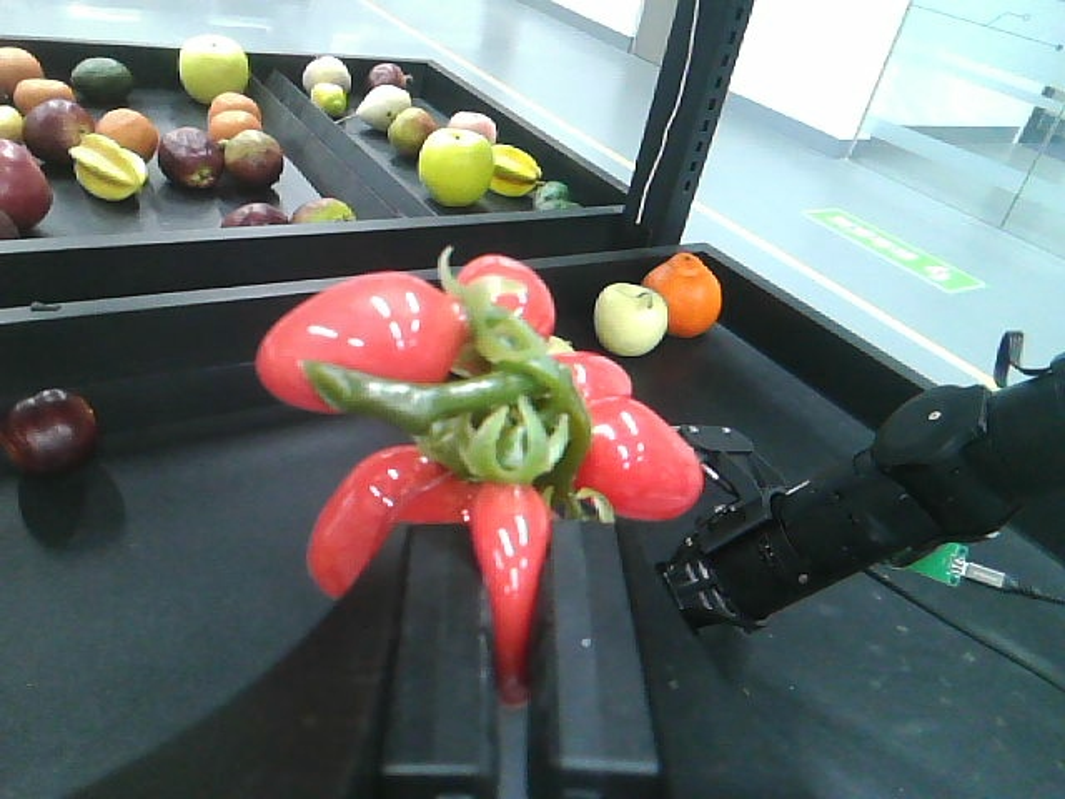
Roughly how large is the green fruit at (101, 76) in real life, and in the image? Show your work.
Real size ≈ 6.6 cm
Endpoints: (101, 57), (101, 102)
Size in pixels = 102 - 57 = 45 px
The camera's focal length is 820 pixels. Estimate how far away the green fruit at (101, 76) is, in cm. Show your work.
Depth = focal length · real size / size in pixels = 820 · 6.6 / 45 = 120.3 cm
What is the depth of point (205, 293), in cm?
74.4
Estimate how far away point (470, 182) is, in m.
1.147
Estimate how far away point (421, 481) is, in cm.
13.4
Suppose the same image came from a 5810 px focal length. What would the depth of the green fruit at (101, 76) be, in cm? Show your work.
Depth = focal length · real size / size in pixels = 5810 · 6.6 / 45 = 852.1 cm
